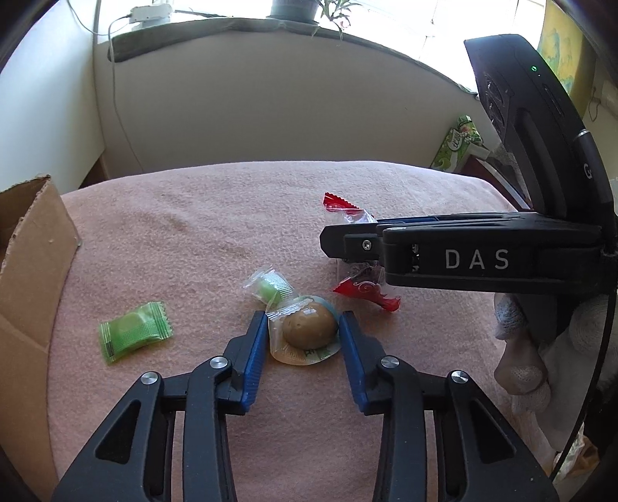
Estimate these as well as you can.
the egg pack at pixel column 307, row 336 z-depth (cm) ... 11
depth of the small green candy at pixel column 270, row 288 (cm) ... 13
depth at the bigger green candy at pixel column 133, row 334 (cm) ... 10
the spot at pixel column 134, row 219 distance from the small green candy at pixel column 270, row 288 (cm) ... 13
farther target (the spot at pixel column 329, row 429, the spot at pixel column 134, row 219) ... spot at pixel column 134, row 219
